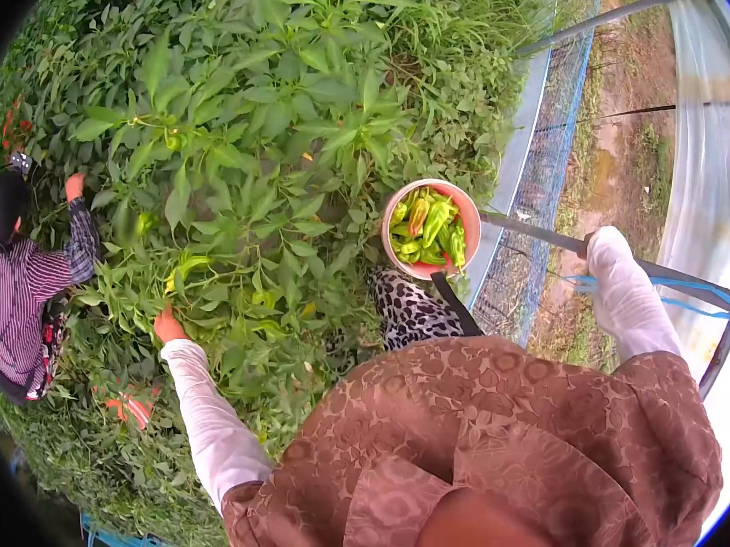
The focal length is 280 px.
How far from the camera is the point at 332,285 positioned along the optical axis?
0.638 meters

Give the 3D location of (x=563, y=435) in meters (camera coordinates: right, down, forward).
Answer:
(0.144, 0.125, 0.144)

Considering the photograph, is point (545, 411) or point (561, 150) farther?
point (561, 150)

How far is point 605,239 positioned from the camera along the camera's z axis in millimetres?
360

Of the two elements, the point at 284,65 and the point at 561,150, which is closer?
the point at 284,65

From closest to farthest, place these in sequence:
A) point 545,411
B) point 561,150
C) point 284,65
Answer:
point 545,411, point 284,65, point 561,150

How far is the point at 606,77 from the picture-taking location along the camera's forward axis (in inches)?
56.23

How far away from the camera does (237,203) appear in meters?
0.498

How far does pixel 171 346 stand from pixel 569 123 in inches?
88.31

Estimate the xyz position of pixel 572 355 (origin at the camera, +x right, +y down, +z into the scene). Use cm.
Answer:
(213.3, 89.8, 224.8)

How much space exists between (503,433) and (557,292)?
2.448m

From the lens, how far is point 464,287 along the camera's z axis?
1.000 metres

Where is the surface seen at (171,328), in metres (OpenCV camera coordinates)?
(-0.352, 0.105, 0.414)

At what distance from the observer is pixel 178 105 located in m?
0.404

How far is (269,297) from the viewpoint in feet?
1.809

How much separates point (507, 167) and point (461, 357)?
97.7 cm

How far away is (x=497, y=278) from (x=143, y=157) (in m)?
1.729

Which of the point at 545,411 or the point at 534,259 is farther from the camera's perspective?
the point at 534,259

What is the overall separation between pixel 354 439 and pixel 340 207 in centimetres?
92.1

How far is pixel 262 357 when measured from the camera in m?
0.636

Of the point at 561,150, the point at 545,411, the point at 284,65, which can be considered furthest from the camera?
the point at 561,150

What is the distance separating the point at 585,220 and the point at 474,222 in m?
2.071

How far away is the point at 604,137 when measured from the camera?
5.432 ft
